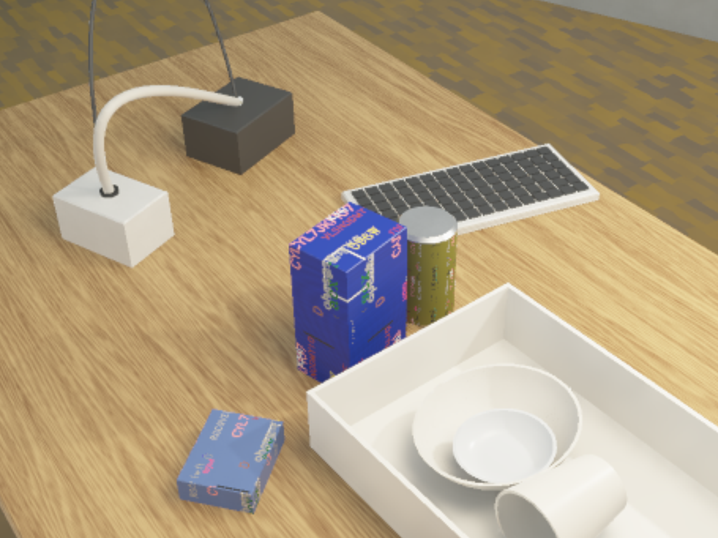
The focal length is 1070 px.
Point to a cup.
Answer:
(567,507)

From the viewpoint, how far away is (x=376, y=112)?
156.8 cm

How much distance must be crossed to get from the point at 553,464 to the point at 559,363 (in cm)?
17.5

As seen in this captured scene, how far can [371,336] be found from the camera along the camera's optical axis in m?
1.08

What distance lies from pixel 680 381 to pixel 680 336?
7.0cm

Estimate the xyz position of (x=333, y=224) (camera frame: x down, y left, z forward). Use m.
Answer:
(-0.044, 0.025, 1.060)

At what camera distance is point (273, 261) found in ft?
4.24

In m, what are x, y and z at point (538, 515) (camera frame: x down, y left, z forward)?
(0.219, -0.160, 0.957)

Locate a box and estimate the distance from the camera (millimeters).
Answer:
[347,291], 1014 millimeters

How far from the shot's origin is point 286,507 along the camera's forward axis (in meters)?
0.99

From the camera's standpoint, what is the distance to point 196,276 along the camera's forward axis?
1270 mm

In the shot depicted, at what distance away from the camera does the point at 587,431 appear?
105.9 centimetres

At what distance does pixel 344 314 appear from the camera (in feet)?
3.39

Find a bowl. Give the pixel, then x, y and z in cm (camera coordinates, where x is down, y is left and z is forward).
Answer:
[504, 445], at (16.6, -13.6, 101.3)

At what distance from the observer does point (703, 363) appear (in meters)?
1.14

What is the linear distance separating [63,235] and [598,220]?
0.67 metres

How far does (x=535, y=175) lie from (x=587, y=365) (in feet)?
1.28
